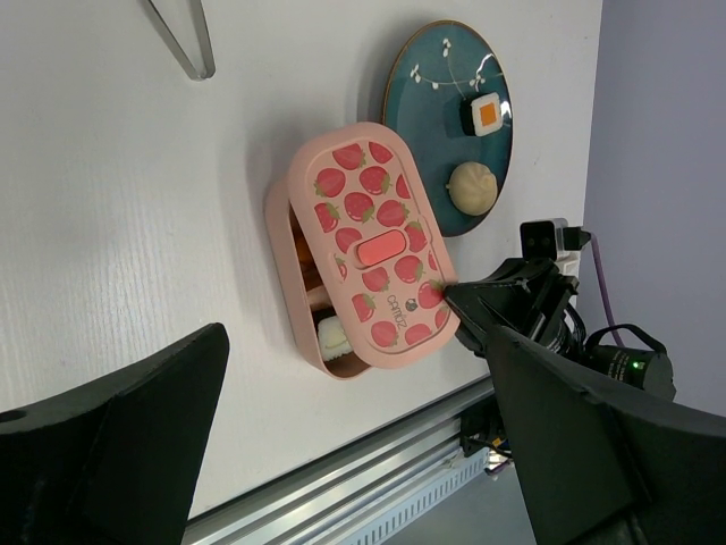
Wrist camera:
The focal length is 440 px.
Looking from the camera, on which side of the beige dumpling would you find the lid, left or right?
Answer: Left
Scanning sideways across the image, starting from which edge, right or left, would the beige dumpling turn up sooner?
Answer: Right
